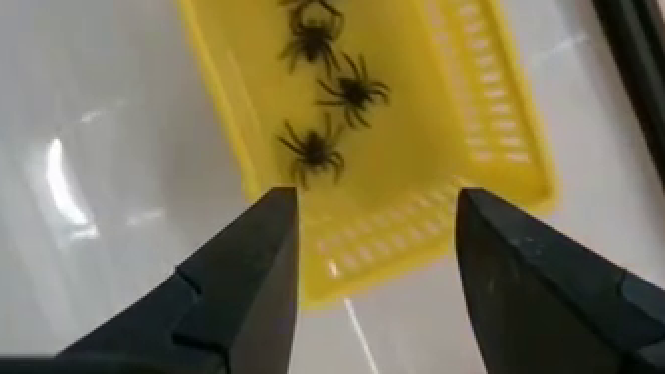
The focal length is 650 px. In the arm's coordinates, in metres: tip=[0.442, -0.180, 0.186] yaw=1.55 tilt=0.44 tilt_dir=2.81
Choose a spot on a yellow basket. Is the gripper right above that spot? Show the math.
Yellow basket: at (452, 138)
Spot straight below the gripper: (300, 181)
Gap right in the picture ≈ 0.070 m
Gap up in the picture ≈ 0.019 m
Picture right, in the arm's axes = (cos(yaw), sin(yaw)) = (cos(1.55), sin(1.55)) = (0.021, 1.000)
Picture up, in the arm's axes = (-sin(yaw), cos(yaw)) = (-1.000, 0.021)
Move = gap right * picture right + gap up * picture up = 0.070 * (0.021, 1.000) + 0.019 * (-1.000, 0.021) = (-0.018, 0.070) m
Goal = tip + move = (0.442, -0.180) + (-0.018, 0.070) = (0.424, -0.110) m
Distance to move = sqrt((-0.018)^2 + 0.070^2) = 0.072 m
Lined up (within 0.02 m)? 0.072 >= 0.02, so no
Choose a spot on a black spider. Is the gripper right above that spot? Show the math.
Black spider: at (361, 90)
Spot straight below the gripper: (300, 181)
Gap right in the picture ≈ 0.027 m
Gap up in the picture ≈ 0.041 m
Picture right, in the arm's axes = (cos(yaw), sin(yaw)) = (cos(1.55), sin(1.55)) = (0.021, 1.000)
Picture up, in the arm's axes = (-sin(yaw), cos(yaw)) = (-1.000, 0.021)
Move = gap right * picture right + gap up * picture up = 0.027 * (0.021, 1.000) + 0.041 * (-1.000, 0.021) = (-0.040, 0.028) m
Goal = tip + move = (0.442, -0.180) + (-0.040, 0.028) = (0.402, -0.152) m
Distance to move = sqrt((-0.040)^2 + 0.028^2) = 0.049 m
Lined up (within 0.02 m)? 0.049 >= 0.02, so no
